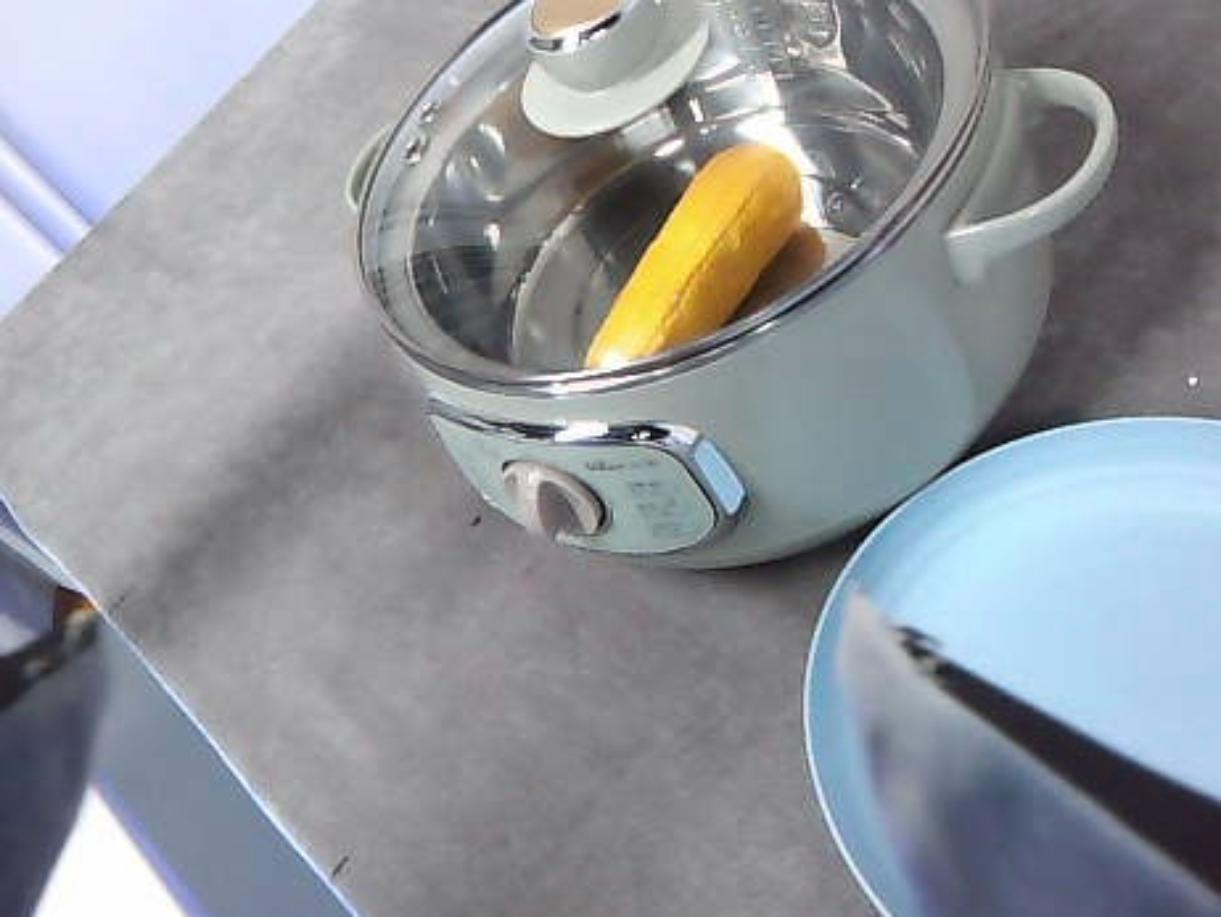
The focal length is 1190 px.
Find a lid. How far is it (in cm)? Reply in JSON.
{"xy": [675, 133], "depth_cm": 52.3}
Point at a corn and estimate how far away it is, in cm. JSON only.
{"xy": [693, 255], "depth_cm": 45.5}
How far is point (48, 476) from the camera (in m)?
0.71
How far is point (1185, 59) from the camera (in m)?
0.52
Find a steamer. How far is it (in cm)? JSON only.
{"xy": [728, 424], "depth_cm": 38.2}
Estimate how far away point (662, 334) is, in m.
0.45
